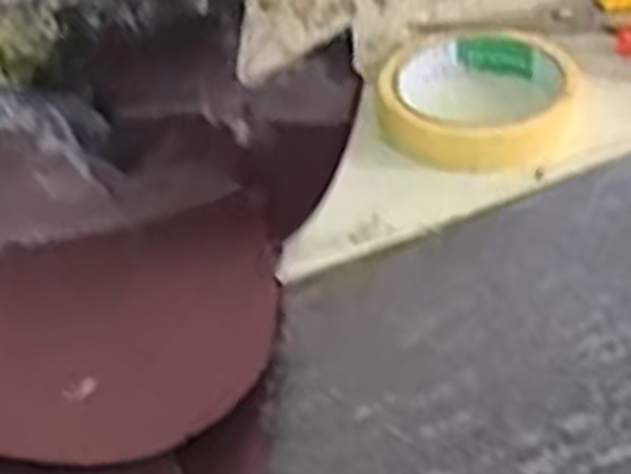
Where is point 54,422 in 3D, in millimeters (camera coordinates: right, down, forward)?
(-83, 59, 384)

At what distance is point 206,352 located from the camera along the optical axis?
0.424 metres

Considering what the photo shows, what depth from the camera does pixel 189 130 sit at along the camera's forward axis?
541mm

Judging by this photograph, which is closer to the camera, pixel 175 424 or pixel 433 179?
pixel 175 424

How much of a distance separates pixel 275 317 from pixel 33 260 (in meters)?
0.093

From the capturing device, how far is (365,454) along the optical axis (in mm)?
398

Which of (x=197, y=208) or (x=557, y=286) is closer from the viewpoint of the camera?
(x=557, y=286)

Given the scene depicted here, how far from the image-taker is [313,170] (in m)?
0.542

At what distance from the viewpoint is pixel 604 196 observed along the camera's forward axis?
0.482 m

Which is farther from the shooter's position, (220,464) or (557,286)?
(557,286)

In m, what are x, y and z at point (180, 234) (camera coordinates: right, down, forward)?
(-0.054, -0.001, 0.478)

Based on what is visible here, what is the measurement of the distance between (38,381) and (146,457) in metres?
0.047

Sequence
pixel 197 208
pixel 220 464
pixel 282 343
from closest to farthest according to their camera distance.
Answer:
pixel 220 464 < pixel 282 343 < pixel 197 208

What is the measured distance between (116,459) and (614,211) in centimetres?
22.0

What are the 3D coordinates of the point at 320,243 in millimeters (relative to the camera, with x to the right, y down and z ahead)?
(2, 3, 514)

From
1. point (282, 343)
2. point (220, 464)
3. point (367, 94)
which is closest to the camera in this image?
point (220, 464)

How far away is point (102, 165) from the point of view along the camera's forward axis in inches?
19.72

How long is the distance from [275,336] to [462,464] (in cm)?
8.6

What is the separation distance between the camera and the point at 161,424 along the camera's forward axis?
1.281 feet

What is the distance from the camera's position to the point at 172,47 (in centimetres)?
52.3

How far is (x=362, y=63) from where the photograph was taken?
591 mm

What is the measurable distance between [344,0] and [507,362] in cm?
22.3

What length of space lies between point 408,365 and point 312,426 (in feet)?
0.136
